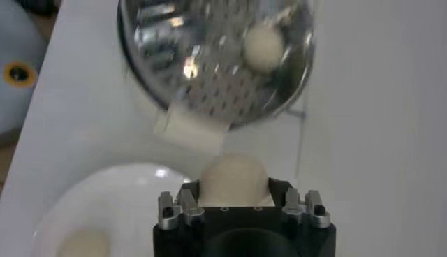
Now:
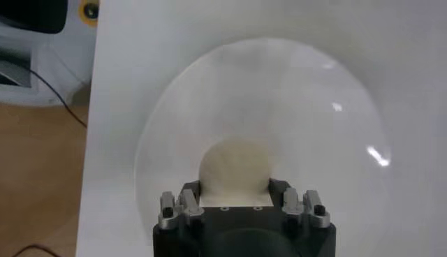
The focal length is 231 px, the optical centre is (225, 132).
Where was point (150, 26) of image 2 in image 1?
[58, 147]
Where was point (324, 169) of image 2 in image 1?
hidden
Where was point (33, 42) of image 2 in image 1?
out of view
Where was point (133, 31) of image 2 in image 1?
[44, 150]
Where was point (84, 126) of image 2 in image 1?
out of view
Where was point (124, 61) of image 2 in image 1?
[34, 171]
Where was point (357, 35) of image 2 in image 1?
[205, 155]
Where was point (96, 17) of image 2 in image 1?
[22, 78]
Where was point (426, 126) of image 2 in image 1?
hidden
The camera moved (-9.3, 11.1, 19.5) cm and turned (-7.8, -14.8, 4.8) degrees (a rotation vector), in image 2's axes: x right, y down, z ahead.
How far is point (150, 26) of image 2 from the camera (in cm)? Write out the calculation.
Same point in image 1: (58, 147)
Lens distortion: small
Corrected for the turn = (58, 147) rotated by (7.8, 14.8, -4.8) degrees = (137, 125)
Parallax in y = 125 - 26 = 99 px
Pixels from centre = 125 - 132 = -7 px
Depth = (focal length * move down - pixels from centre * move ahead) / parallax = (231 * 11.1 - (-7) * 19.5) / 99 = (2564.1 - (-136.5)) / 99 = 2700.6 / 99 = 27.3 cm
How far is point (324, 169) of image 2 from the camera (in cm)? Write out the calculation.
Same point in image 1: hidden, so can't triangulate
Estimated depth ~ 30.3 cm
